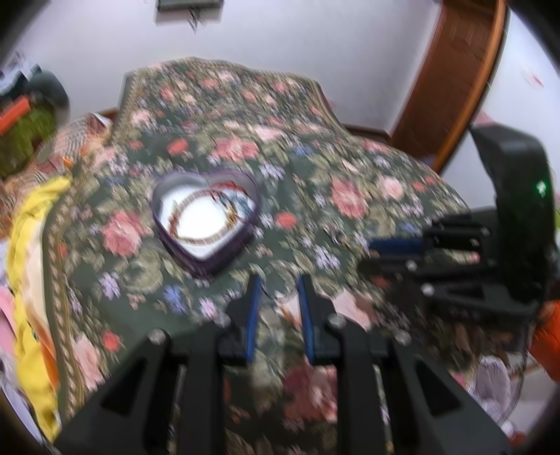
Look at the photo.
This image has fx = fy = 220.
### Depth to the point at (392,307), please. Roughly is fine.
182mm.

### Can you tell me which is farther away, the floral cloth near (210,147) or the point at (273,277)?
The floral cloth near (210,147).

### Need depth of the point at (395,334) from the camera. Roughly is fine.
65mm.

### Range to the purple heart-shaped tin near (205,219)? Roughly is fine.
179mm.

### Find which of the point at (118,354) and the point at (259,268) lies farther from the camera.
The point at (259,268).

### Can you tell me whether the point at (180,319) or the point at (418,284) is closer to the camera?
The point at (418,284).

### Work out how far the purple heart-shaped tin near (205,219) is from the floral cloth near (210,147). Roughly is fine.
119mm.

